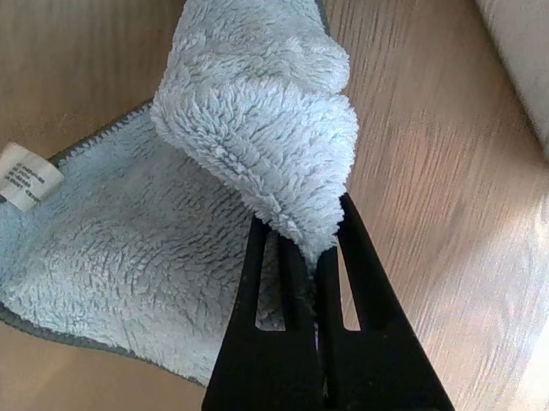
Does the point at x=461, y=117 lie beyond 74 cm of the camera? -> No.
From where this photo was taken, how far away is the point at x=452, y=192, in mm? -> 404
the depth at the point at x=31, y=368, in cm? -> 26.0
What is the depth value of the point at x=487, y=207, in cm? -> 43.8
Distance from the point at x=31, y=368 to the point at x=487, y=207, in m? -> 0.402
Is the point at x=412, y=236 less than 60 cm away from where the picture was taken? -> Yes.
